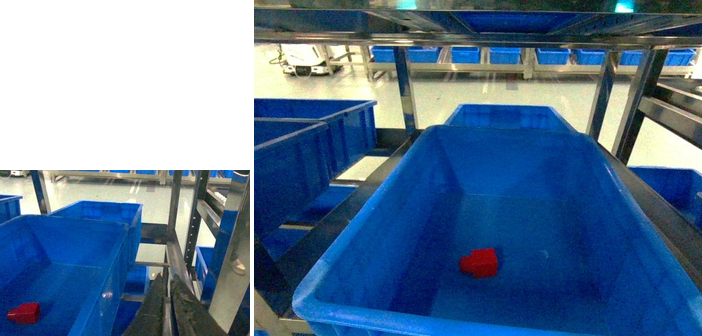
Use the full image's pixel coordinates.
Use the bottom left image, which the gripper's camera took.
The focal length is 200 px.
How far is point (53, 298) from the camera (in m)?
0.513
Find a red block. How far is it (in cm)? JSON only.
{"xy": [24, 312], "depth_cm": 42.3}
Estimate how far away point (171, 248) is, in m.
0.851
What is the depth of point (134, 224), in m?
0.652
